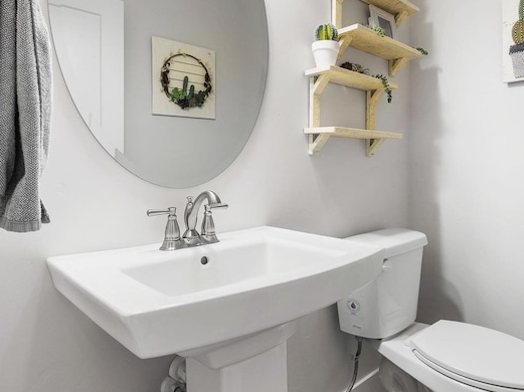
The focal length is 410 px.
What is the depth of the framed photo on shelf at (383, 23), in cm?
178.0
